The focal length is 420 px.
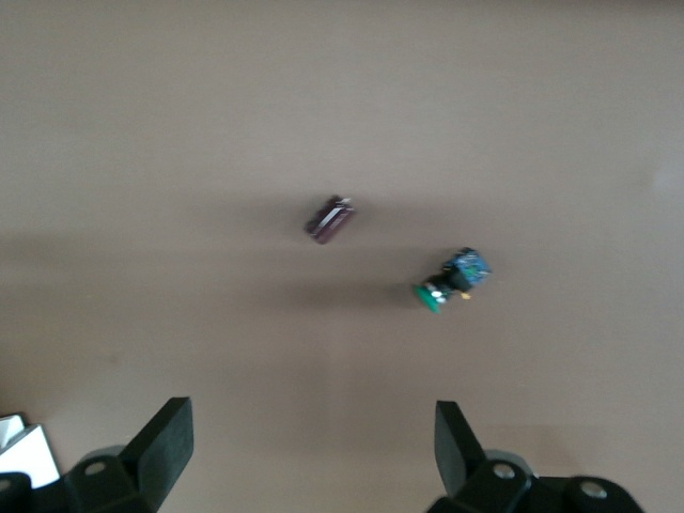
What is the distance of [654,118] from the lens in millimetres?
437

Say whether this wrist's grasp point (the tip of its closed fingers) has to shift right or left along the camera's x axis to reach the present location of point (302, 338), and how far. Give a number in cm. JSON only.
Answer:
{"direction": "left", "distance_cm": 3.9}

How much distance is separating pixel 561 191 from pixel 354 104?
0.247 meters

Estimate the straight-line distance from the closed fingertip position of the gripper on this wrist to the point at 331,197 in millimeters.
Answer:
322

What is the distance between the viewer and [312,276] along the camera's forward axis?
18.86 inches

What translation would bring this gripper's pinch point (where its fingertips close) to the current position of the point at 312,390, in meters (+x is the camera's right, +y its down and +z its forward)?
(-0.029, 0.103, 0.345)

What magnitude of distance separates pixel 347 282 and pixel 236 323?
142mm

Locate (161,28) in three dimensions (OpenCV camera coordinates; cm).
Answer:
(-19.0, -24.0, 42.7)

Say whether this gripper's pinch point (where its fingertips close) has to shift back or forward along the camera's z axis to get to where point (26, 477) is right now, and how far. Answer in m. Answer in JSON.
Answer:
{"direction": "back", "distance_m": 0.043}

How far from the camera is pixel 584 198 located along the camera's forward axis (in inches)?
17.94

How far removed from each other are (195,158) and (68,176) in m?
0.146

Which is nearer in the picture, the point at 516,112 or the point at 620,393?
the point at 516,112

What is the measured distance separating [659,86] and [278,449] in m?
0.603

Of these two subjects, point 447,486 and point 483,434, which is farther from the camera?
point 483,434

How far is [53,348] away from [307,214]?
35.6 cm

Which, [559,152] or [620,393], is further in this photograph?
[620,393]

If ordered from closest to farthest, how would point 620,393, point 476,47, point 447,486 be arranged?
point 447,486
point 476,47
point 620,393

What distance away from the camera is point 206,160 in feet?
1.489

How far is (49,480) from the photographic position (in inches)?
20.85

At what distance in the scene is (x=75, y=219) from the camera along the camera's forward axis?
18.49 inches

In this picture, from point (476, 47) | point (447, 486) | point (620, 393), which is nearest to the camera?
point (447, 486)

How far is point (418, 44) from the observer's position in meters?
0.426

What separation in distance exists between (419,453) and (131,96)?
1.771ft

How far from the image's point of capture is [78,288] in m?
0.487

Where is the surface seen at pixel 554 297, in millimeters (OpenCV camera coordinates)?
(244, 46, 480)

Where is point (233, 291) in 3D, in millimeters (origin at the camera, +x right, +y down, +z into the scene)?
(-130, 39, 484)

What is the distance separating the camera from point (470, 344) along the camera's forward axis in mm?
493
